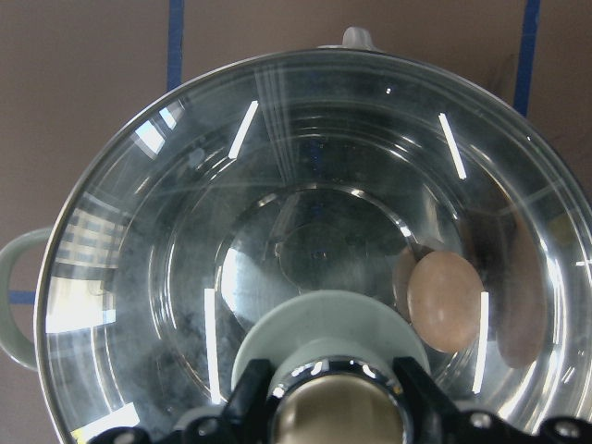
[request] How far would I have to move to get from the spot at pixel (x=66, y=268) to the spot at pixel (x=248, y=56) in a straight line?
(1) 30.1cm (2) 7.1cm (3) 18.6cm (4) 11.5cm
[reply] (3) 18.6cm
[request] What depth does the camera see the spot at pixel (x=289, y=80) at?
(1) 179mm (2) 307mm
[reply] (1) 179mm
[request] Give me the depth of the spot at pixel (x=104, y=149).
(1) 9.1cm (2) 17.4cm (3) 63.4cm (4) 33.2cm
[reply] (2) 17.4cm
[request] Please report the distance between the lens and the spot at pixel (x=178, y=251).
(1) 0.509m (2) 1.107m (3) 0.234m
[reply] (3) 0.234m
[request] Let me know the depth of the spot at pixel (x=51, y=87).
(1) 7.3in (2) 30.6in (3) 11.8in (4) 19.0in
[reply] (3) 11.8in
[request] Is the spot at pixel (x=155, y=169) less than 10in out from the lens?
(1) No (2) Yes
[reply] (2) Yes
